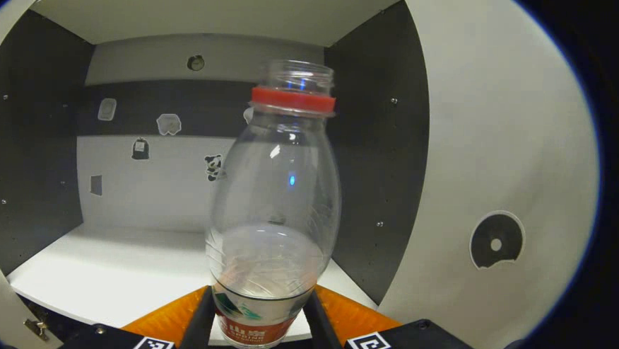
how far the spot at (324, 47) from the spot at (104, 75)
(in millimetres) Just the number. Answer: 455
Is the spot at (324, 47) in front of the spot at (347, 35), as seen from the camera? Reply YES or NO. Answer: NO
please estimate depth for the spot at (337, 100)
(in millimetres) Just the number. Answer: 371
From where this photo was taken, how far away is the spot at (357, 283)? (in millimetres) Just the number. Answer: 278
